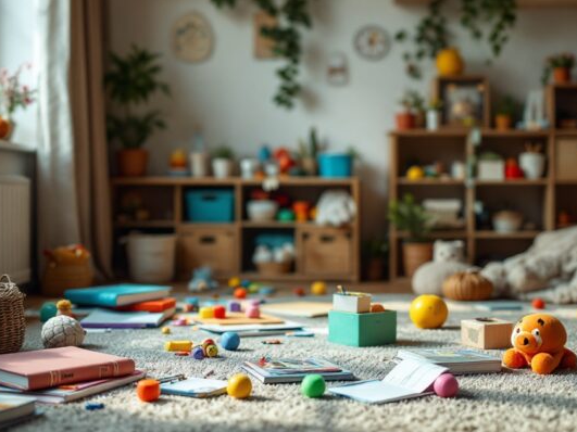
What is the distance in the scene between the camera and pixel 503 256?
532 centimetres

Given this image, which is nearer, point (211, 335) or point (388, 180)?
point (211, 335)

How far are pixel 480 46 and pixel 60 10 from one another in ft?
8.96

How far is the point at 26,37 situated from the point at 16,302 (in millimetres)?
2338

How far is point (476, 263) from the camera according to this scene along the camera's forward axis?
5.20 meters

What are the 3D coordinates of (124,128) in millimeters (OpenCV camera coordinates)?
(-1088, -580, 5193)

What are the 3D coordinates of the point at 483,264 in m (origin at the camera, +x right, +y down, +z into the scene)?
(1.26, 0.31, 5.16)

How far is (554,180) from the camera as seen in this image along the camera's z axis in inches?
199

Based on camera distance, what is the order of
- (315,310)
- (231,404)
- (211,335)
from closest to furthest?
(231,404) < (211,335) < (315,310)

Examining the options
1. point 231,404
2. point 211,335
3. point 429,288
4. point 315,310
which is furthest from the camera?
point 429,288

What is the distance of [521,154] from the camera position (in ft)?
17.2

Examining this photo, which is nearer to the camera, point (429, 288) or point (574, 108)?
point (429, 288)

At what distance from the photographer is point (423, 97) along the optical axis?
5.31 meters

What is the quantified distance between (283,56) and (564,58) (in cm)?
182

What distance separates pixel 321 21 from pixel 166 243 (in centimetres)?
184

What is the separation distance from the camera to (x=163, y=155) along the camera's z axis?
17.7ft

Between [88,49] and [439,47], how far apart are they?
7.51 ft

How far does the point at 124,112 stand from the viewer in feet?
17.5

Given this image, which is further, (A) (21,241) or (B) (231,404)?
(A) (21,241)

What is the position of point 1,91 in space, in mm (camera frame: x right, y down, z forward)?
(-1542, -668, 4183)

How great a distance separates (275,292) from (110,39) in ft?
7.31

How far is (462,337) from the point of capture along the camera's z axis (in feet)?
9.40

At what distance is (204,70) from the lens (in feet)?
17.6
